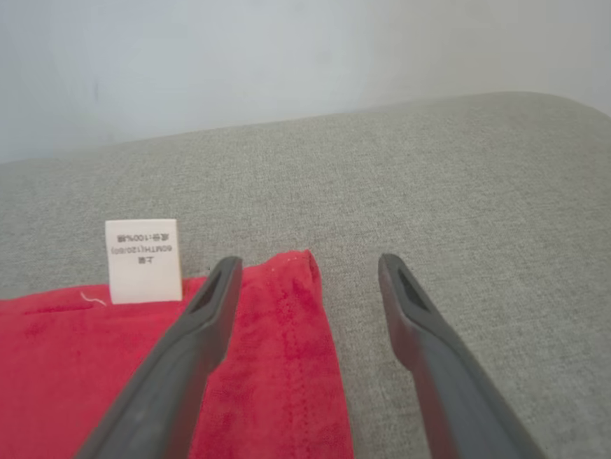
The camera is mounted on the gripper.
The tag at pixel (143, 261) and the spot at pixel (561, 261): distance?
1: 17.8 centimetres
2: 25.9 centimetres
1

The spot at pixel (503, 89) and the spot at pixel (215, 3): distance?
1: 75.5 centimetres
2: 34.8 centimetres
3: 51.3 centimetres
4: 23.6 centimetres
2

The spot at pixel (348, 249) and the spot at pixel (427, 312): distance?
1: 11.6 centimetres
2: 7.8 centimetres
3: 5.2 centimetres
2

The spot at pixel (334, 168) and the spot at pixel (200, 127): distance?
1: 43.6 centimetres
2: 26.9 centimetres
2

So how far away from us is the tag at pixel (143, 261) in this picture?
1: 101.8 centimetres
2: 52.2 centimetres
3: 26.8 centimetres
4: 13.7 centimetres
4

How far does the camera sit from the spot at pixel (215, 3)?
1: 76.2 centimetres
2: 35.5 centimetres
2

